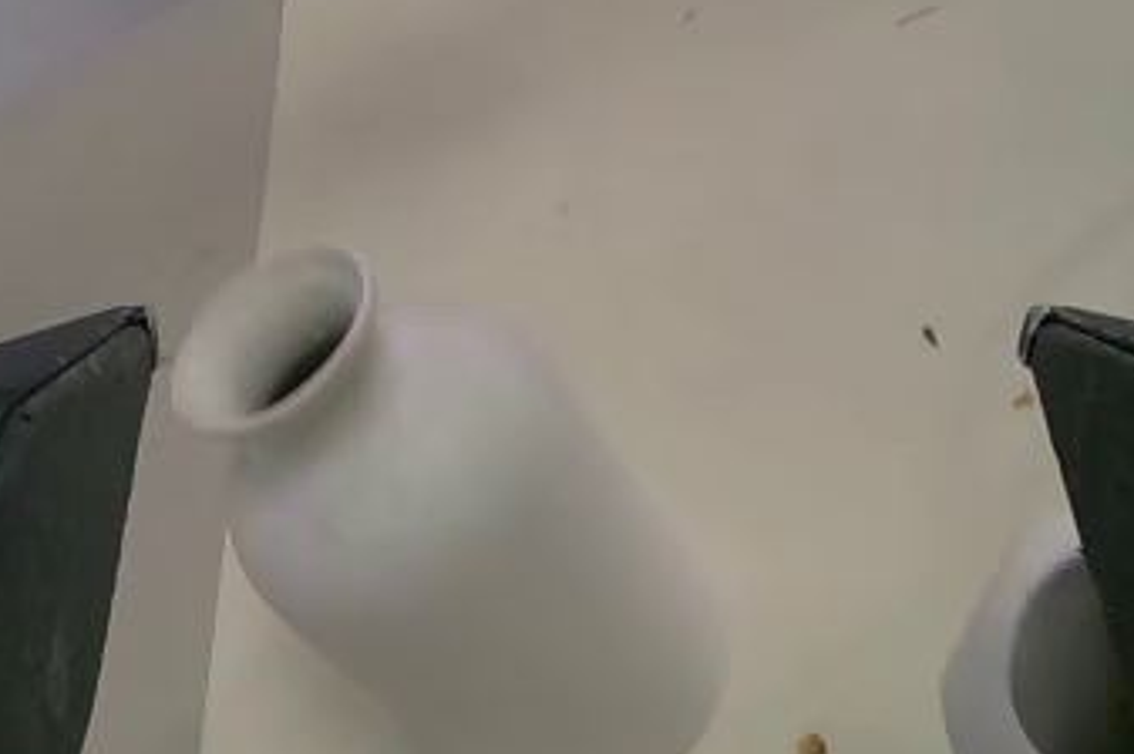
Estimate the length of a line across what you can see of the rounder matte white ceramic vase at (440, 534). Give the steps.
Physical span ≈ 7.7 cm
Edge pixels: (324, 651), (574, 401)
Span in pixels = √((574 − 324)² + (651 − 401)²) = 354 px
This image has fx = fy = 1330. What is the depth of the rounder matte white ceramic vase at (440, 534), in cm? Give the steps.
Distance from the camera = focal length × physical span / span in pixels = 1330 × 7.7 / 354 = 28.9 cm
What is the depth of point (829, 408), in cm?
35.9
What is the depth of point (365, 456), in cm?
26.2
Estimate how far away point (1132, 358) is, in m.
0.090
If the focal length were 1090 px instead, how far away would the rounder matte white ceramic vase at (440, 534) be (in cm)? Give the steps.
Distance from the camera = focal length × physical span / span in pixels = 1090 × 7.7 / 354 = 23.7 cm
